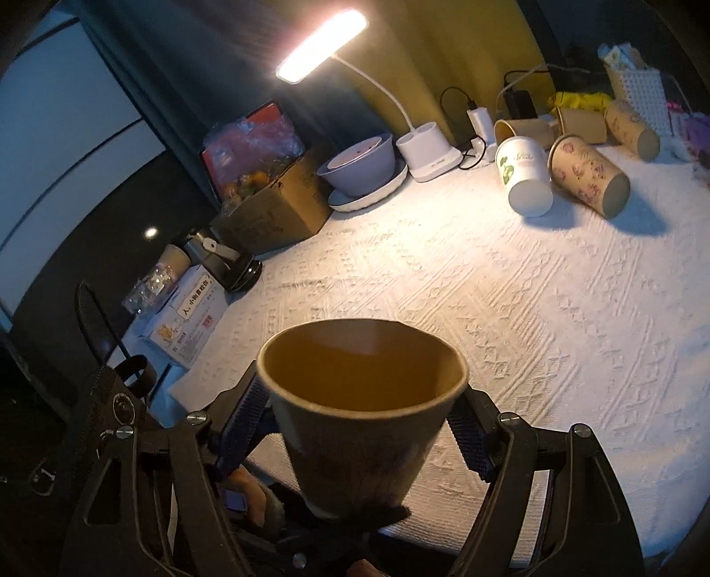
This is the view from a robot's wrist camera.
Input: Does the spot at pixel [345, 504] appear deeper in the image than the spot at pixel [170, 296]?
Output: No.
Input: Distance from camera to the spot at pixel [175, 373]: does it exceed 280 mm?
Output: Yes.
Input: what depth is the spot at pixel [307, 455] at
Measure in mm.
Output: 74
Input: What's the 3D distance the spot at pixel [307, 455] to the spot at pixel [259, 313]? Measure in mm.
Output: 379
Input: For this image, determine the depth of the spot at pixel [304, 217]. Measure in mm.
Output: 497
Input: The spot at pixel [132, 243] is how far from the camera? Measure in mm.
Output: 453
